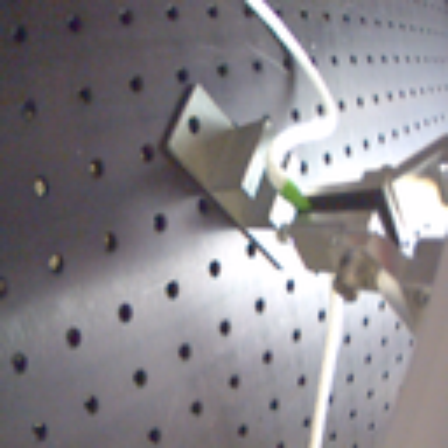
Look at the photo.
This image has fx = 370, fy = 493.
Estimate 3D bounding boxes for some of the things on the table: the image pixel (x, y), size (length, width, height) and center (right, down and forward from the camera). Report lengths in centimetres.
- metal bracket: [225, 159]; [8.5, 3.0, 2.9]; [1.5, -1.5, 18.2] cm

